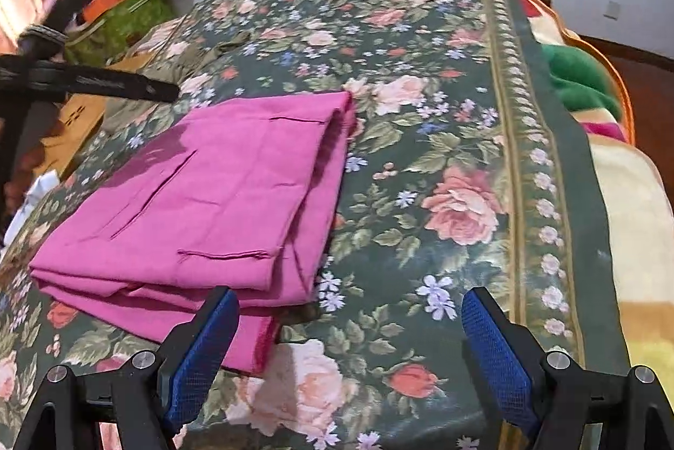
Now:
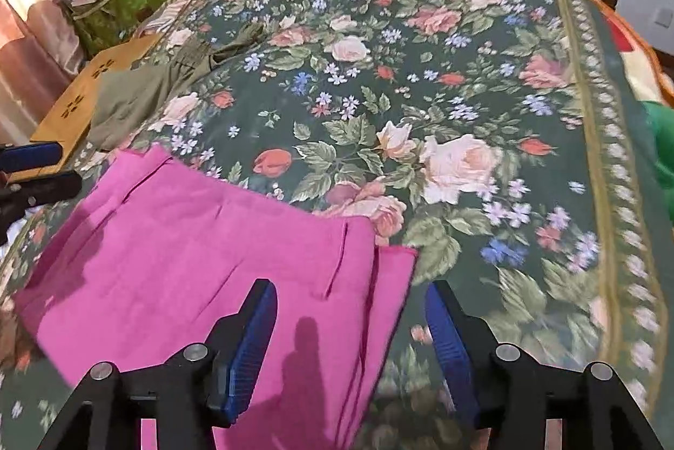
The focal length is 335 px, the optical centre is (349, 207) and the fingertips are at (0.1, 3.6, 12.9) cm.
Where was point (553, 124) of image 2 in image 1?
[466, 62]
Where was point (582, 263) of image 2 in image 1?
[487, 124]
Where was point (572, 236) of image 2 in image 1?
[478, 112]
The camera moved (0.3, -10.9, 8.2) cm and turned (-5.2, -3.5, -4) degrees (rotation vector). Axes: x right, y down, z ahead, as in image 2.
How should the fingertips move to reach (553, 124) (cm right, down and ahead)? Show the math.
In image 1: (466, 62)
Lens distortion: too large to triangulate
Estimated depth ≈ 20.7 cm
Right of the camera ≈ 15.0 cm
Down from the camera ≈ -6.1 cm
Offset = (right, down, depth) - fingertips = (15.0, -6.1, 20.7) - (0.1, 3.6, 12.9) = (14.9, -9.7, 7.8) cm
Between the fingers? no
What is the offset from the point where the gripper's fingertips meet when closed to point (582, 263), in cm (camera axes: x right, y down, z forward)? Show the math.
In image 1: (487, 124)
Lens distortion: too large to triangulate
Estimated depth ≈ 14.5 cm
Right of the camera ≈ 12.5 cm
Down from the camera ≈ 3.0 cm
Offset = (right, down, depth) - fingertips = (12.5, 3.0, 14.5) - (0.1, 3.6, 12.9) = (12.4, -0.6, 1.6) cm
Between the fingers? no
